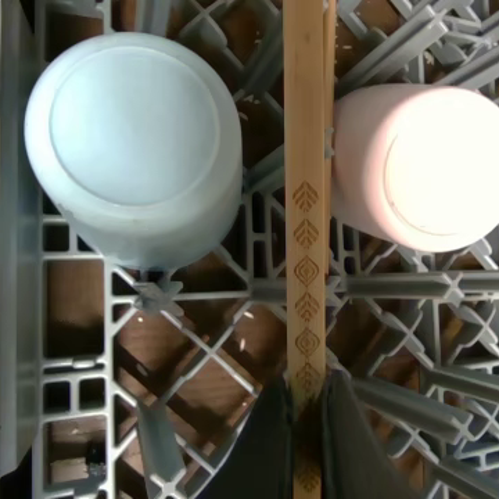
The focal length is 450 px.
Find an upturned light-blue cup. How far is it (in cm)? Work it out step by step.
Pixel: (133, 132)
Edges: (60, 209), (225, 85)
Span in pixels = √((225 - 60)² + (209 - 85)²) = 206 px
Physical span ≈ 5.6 cm
Depth = focal length × physical span / span in pixels = 450 × 5.6 / 206 = 12.2 cm
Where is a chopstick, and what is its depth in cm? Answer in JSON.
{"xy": [305, 208], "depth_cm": 8.5}
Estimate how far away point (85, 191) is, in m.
0.116
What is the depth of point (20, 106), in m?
0.161
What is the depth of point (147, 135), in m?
0.120
